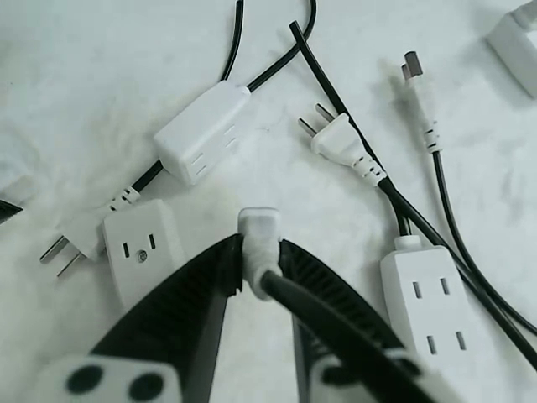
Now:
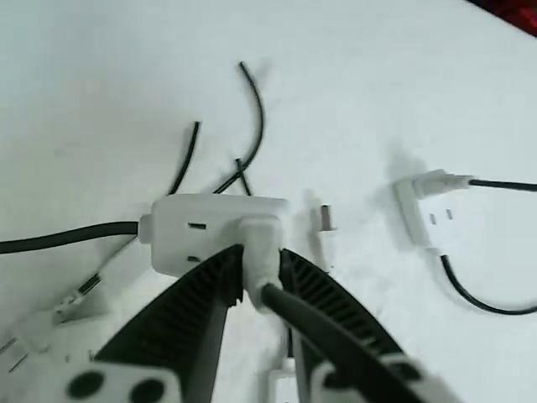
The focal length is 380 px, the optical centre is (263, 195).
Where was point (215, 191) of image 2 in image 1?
[272, 70]
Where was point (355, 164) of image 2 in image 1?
[432, 23]
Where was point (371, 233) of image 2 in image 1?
[472, 92]
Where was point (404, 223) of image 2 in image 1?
[510, 77]
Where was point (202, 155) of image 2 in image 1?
[251, 38]
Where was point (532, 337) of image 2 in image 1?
out of view
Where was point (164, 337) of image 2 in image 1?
on the gripper
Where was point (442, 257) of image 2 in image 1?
out of view
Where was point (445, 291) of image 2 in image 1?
out of view
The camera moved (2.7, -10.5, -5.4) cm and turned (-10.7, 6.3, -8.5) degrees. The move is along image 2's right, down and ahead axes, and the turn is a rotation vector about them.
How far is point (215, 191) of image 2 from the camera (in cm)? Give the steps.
Match in image 1: (272, 70)
Lens distortion: small
With the camera's turn undone = (272, 70) rotated by (10.7, -6.3, 8.5) degrees = (255, -15)
Parallax in y = -15 - 191 = -206 px
Pixels from centre = -15 - 195 = -210 px
Depth = (focal length * move down - pixels from centre * move ahead) / parallax = (380 * (-10.5) - (-210) * (-5.4)) / (-206) = (-3990 - 1134) / (-206) = -5124 / (-206) = 24.9 cm
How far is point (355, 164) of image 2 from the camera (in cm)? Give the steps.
Match in image 1: (432, 23)
Lens distortion: small
With the camera's turn undone = (432, 23) rotated by (10.7, -6.3, 8.5) degrees = (428, -33)
Parallax in y = -33 - 164 = -197 px
Pixels from centre = -33 - 195 = -228 px
Depth = (focal length * move down - pixels from centre * move ahead) / parallax = (380 * (-10.5) - (-228) * (-5.4)) / (-197) = (-3990 - 1231.2) / (-197) = -5221.2 / (-197) = 26.5 cm
